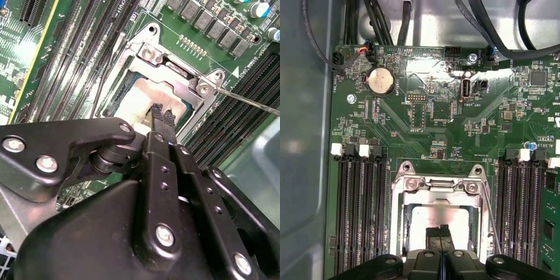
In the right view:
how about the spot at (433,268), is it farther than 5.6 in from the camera No
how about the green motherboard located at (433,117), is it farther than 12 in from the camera No
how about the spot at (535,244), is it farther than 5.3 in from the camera Yes
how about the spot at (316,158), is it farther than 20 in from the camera No
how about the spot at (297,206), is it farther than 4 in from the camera Yes
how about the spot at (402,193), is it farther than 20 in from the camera No
